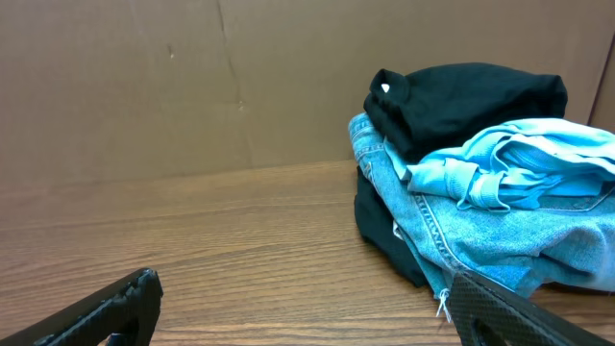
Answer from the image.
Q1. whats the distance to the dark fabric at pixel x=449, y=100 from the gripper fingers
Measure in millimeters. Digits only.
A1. 351

